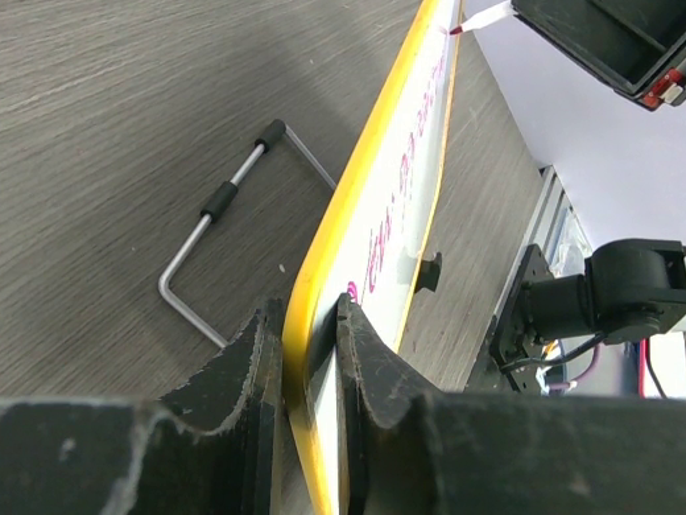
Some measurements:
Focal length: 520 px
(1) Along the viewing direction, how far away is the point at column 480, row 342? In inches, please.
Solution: It's about 19.0 inches away.
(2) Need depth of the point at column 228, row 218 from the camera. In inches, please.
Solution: The depth is 11.5 inches.
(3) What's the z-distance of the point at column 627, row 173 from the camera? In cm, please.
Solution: 73.0 centimetres, roughly.
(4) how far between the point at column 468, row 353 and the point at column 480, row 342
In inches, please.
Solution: About 1.0 inches, straight-line.
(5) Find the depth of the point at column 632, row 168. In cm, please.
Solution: Maybe 72.4 centimetres.
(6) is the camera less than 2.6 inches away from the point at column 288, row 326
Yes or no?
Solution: No.
